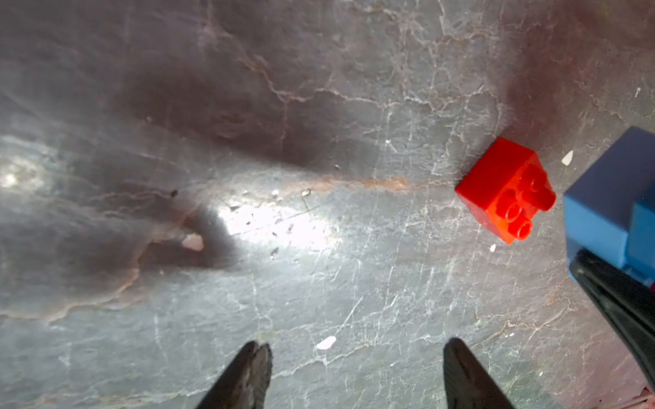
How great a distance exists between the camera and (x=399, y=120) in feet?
0.391

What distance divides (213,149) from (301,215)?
0.123 ft

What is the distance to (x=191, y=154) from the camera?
9.7 cm

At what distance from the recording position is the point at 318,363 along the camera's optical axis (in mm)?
161

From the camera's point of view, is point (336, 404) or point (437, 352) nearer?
point (336, 404)

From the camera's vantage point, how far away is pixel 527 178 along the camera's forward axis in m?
0.134

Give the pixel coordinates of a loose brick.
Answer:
(506, 189)

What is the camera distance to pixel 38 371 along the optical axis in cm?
10.9

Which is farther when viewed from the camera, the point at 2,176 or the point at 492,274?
the point at 492,274

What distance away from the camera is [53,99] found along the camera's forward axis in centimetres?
8.0

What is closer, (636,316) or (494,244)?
(636,316)

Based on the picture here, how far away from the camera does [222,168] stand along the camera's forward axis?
0.102 metres

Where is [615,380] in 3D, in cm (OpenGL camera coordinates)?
(38.5, -21.9, -43.8)

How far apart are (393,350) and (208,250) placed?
0.117m

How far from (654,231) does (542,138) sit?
94mm

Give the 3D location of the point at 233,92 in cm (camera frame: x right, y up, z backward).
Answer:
(-2.6, 3.0, -9.3)

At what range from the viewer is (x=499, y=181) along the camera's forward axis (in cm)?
13.4

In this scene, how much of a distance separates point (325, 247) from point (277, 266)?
19 millimetres
